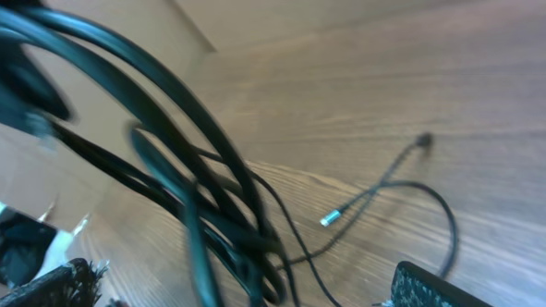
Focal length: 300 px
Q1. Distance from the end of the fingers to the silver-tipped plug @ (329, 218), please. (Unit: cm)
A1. 34.5 cm

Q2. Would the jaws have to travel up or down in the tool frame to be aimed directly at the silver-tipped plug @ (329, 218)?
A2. down

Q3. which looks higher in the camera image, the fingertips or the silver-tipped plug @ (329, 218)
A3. the silver-tipped plug @ (329, 218)

